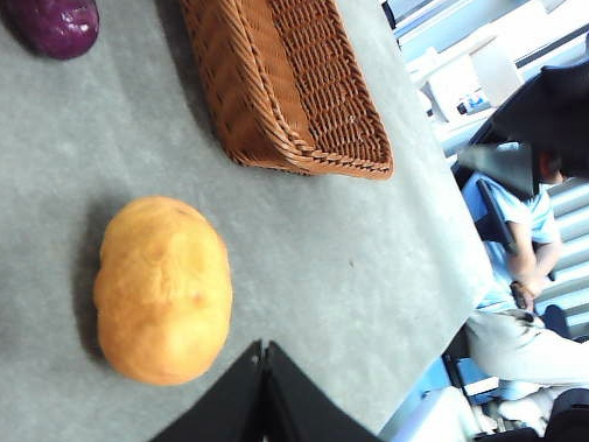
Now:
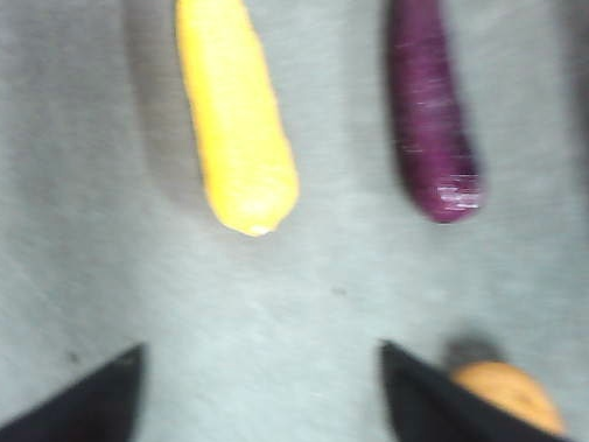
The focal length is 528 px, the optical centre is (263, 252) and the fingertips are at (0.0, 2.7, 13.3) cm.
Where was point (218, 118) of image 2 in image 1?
out of view
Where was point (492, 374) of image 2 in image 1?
[158, 203]
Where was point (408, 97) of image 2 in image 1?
out of view
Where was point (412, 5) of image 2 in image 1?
out of view
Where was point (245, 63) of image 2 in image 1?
out of view
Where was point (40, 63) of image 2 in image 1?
out of view
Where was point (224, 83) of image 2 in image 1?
out of view
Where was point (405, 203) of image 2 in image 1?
[11, 42]
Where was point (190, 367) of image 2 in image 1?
out of view
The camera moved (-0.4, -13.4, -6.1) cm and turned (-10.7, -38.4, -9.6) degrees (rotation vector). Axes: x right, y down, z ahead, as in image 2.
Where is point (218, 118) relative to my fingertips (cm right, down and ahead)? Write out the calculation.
Same point in image 1: out of view, so can't triangulate
Depth ~ 26.2 cm
Right of the camera = (x - centre x) * depth / focal length = (218 - 263) * 26.2 / 528 = -2.2 cm
Down from the camera = (y - centre y) * depth / focal length = (118 - 252) * 26.2 / 528 = -6.6 cm
Offset = (right, down, depth) - fingertips = (-2.2, -6.6, 26.2) - (0.0, 2.7, 13.3) = (-2.2, -9.3, 12.9) cm
Between the fingers? no
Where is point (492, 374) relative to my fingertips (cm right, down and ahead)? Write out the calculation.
Same point in image 1: (158, 203)
Lens distortion: small
Corrected for the turn = (158, 203) rotated by (10.7, 38.4, 9.6) degrees = (558, 100)
Shift in y = 100 - 374 = -274 px
Pixels from centre = 100 - 252 = -152 px
Depth = (focal length * move down - pixels from centre * move ahead) / shift = (528 * (-13.4) - (-152) * (-6.1)) / (-274) = (-7075.2 - 927.2) / (-274) = -8002.4 / (-274) = 29.2 cm
Right of the camera = (x - centre x) * depth / focal length = (492 - 263) * 29.2 / 528 = 12.7 cm
Down from the camera = (y - centre y) * depth / focal length = (374 - 252) * 29.2 / 528 = 6.7 cm
Offset = (right, down, depth) - fingertips = (12.7, 6.7, 29.2) - (0.0, 2.7, 13.3) = (12.7, 4.0, 15.9) cm
Between the fingers? no
